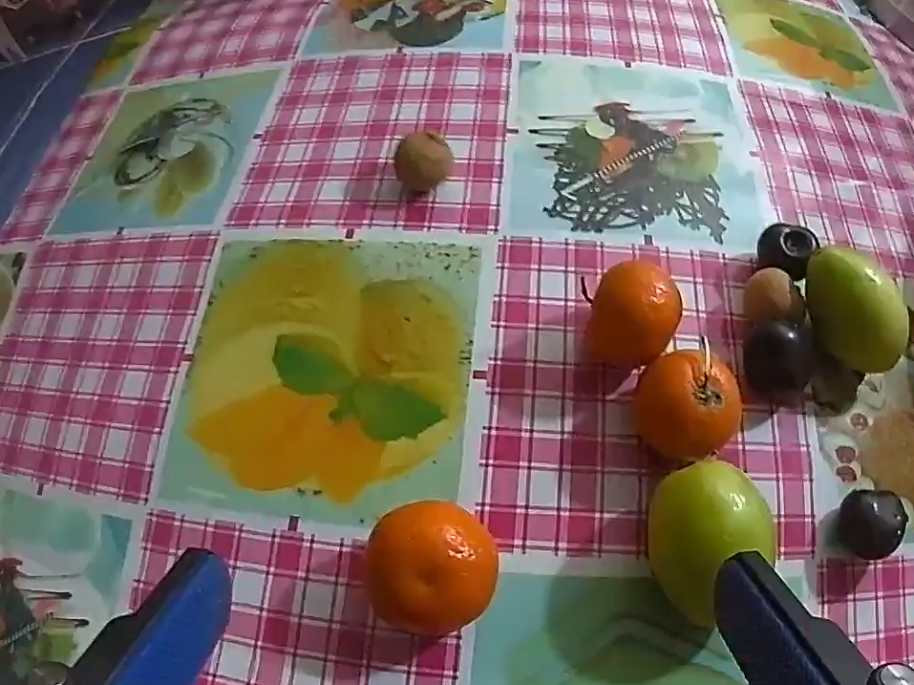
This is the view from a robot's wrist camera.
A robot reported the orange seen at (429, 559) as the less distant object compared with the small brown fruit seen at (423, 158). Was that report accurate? yes
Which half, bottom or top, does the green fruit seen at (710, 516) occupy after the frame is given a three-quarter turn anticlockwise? bottom
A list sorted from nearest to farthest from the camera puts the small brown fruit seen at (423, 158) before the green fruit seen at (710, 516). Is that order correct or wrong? wrong
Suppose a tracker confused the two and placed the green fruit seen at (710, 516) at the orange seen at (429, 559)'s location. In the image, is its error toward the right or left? left
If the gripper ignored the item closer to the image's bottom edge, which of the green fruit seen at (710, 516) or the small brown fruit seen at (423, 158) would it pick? the small brown fruit
